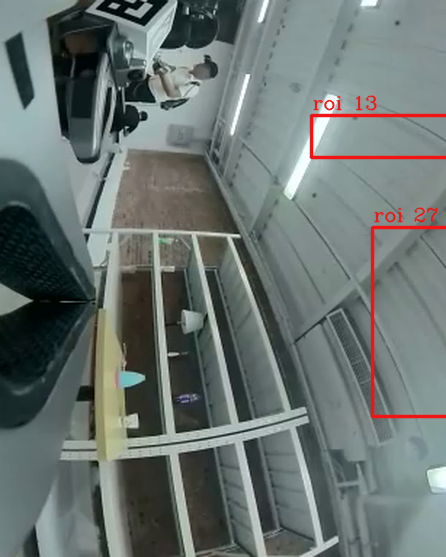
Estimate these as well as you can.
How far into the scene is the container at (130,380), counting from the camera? It's roughly 0.94 metres from the lens.
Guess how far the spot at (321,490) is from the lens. Roughly 1.52 metres.
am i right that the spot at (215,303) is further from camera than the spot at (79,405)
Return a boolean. true
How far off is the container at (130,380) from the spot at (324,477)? That's roughly 2.23 metres.
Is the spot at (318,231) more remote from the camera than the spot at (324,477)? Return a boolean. true
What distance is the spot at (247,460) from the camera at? 1.60 metres.
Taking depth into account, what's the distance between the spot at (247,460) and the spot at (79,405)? It's about 1.62 metres.
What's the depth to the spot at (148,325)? The camera is 2.23 metres from the spot at (148,325).
